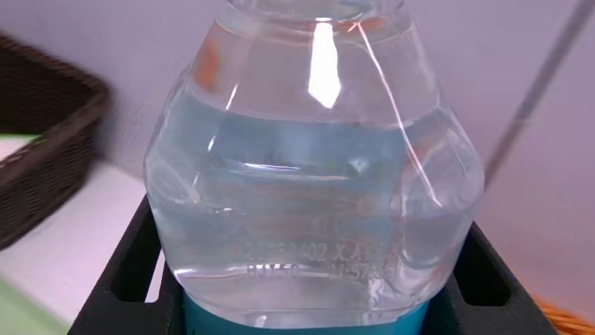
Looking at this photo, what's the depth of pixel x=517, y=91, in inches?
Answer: 10.6in
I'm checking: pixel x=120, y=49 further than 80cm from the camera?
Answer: no
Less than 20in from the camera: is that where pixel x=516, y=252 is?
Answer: yes
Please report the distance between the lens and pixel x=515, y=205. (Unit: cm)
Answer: 30.6cm
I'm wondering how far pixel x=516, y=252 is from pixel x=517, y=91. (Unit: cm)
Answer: 11.6cm
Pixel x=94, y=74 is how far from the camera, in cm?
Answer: 41.9cm
